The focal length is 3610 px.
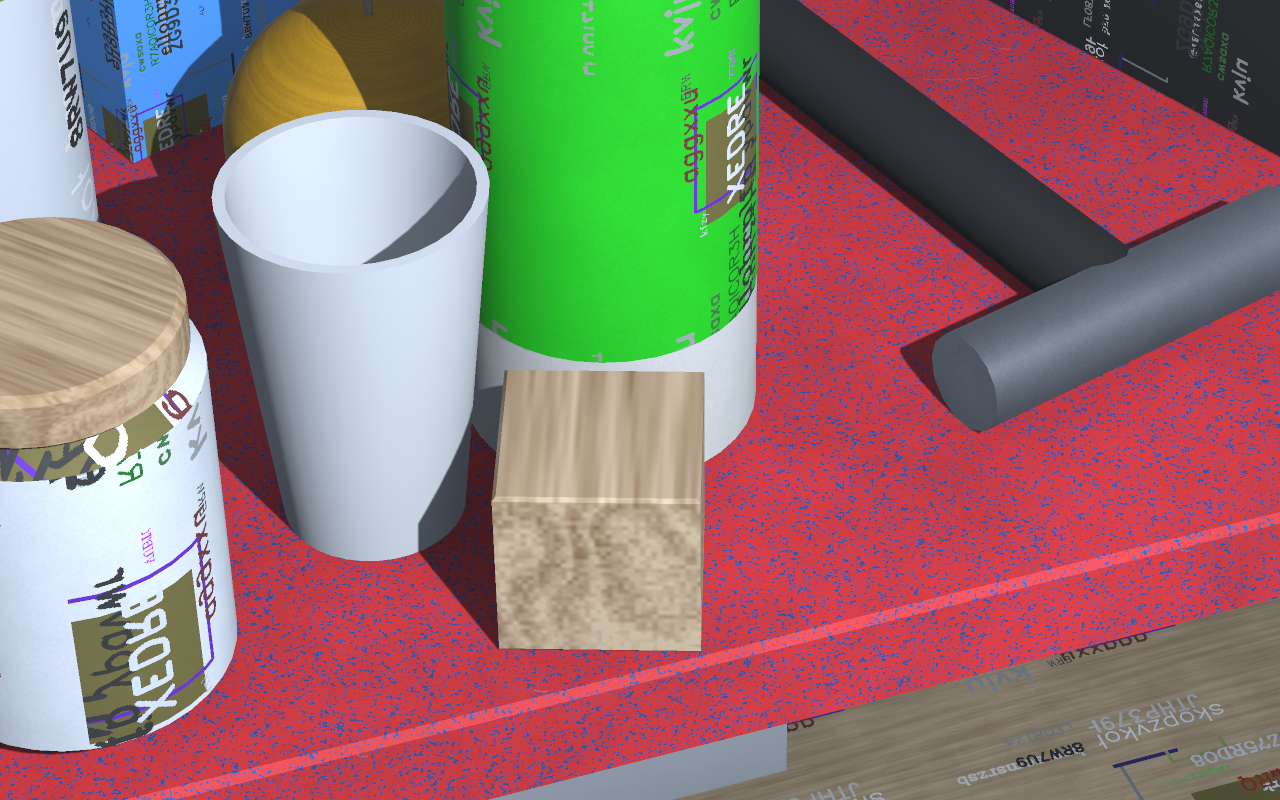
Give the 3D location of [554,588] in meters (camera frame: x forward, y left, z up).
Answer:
(0.854, 0.020, -0.045)

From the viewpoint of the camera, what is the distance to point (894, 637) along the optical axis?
0.881 m

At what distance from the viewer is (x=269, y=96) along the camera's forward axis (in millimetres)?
938

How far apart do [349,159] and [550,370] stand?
0.234 ft

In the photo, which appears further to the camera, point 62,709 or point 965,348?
point 965,348

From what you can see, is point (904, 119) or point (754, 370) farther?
point (904, 119)

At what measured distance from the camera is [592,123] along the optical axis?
2.767 feet

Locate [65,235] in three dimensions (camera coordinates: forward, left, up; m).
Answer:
(0.818, 0.130, 0.037)

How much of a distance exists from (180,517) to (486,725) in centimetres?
9.4

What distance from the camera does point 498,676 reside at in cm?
86.1

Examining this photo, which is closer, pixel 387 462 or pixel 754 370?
pixel 387 462

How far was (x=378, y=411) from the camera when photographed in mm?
857

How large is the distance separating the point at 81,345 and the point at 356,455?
0.326ft

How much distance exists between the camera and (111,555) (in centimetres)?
80.2

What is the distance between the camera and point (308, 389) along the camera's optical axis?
854mm

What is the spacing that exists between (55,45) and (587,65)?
0.494ft

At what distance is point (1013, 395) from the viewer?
36.07 inches

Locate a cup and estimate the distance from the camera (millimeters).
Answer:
[363,331], 838 millimeters
